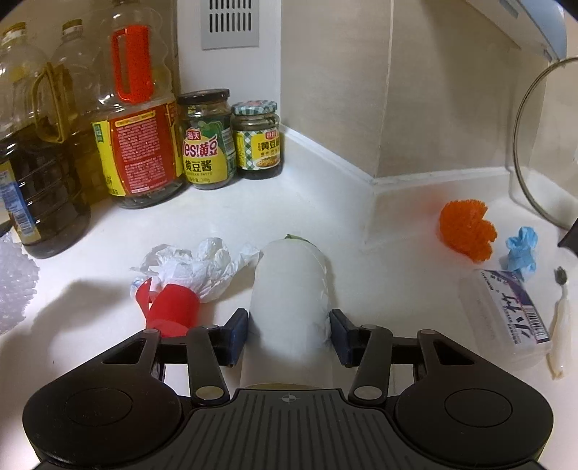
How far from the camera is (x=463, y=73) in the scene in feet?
0.610

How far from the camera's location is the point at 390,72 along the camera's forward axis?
6.55 inches

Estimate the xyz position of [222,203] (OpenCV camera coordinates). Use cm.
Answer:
(-7.6, -5.5, 30.8)

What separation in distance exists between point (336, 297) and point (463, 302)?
112mm

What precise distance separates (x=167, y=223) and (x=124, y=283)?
0.093 metres

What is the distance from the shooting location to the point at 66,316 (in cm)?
16.9

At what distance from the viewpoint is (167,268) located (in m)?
0.165

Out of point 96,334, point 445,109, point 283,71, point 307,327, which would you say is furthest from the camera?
point 283,71

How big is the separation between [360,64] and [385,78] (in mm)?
35

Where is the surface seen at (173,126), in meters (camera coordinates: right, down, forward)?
(-0.135, -0.146, 0.276)

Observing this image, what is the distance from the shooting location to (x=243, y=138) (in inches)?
12.58

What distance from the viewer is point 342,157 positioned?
26.2 cm

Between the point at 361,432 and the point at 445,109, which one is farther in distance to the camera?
the point at 445,109

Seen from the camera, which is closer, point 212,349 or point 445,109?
point 212,349

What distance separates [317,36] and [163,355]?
1.041 feet

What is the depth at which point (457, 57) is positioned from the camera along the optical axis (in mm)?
172

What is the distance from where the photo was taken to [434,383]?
56mm

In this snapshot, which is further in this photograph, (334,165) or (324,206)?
(324,206)

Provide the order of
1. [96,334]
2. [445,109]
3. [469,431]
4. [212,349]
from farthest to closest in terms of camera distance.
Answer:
[445,109]
[96,334]
[212,349]
[469,431]

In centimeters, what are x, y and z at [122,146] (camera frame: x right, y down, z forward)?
(-18.4, -11.4, 24.4)

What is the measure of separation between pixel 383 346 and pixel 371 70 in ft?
0.692

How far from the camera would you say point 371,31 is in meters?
0.161

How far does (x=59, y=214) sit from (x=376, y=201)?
0.331 metres
